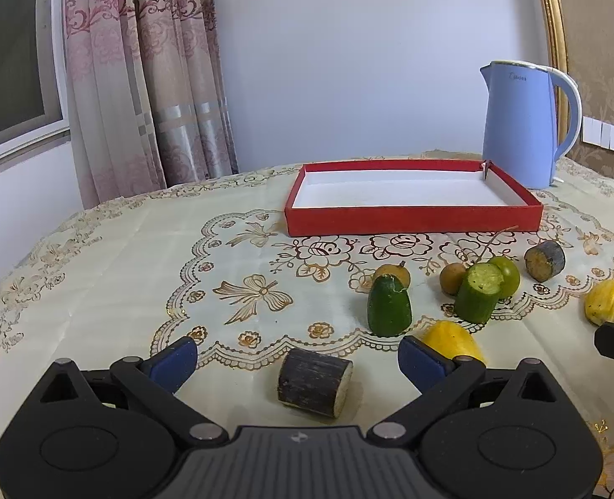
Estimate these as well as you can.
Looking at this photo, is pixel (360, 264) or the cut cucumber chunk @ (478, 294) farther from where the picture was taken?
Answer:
Between the cut cucumber chunk @ (478, 294) and pixel (360, 264), the one that lies farther from the camera is pixel (360, 264).
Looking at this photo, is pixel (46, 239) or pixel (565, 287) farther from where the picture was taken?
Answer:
Between pixel (565, 287) and pixel (46, 239), the one that lies farther from the camera is pixel (46, 239).
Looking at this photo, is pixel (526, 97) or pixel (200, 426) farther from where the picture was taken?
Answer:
Between pixel (200, 426) and pixel (526, 97), the one that lies farther from the camera is pixel (526, 97).
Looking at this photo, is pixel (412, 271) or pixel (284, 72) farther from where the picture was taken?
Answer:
Between pixel (284, 72) and pixel (412, 271), the one that lies farther from the camera is pixel (284, 72).
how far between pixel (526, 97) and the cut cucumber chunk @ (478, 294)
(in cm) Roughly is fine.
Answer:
distance from pixel (526, 97) to the cut cucumber chunk @ (478, 294) is roughly 44 cm
